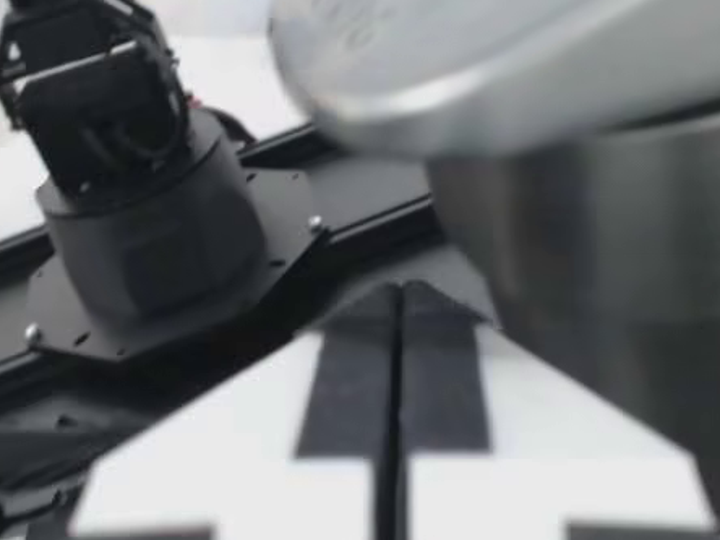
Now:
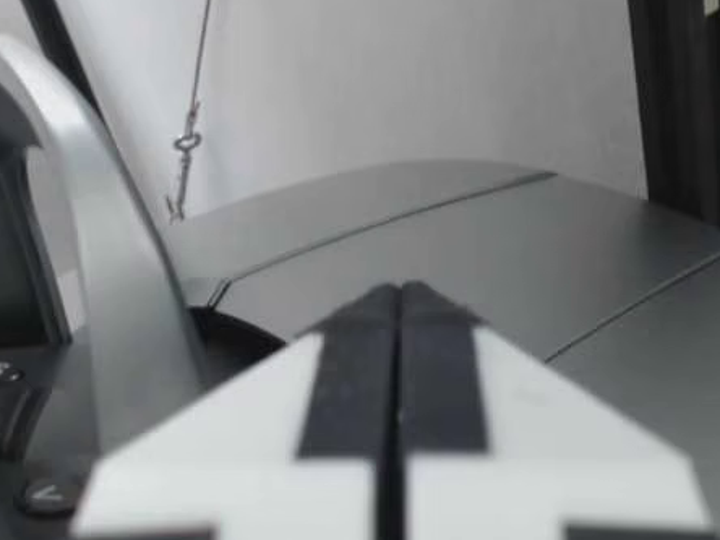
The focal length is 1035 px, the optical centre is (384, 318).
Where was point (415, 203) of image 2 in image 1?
out of view
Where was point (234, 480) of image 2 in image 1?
on the gripper
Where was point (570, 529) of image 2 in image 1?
on the gripper
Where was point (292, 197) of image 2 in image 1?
out of view
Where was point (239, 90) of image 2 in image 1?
out of view
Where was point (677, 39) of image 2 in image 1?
out of view
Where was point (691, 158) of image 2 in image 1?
out of view
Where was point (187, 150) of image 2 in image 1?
out of view
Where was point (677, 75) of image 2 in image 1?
out of view
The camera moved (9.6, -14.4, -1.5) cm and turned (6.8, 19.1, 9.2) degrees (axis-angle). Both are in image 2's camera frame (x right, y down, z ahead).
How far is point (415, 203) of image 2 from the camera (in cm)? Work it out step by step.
Same point in image 1: out of view, so can't triangulate
Estimated depth ≈ 27.6 cm
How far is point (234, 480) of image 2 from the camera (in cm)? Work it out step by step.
Same point in image 1: it moves with the camera, so can't triangulate
Estimated depth ≈ 7.1 cm
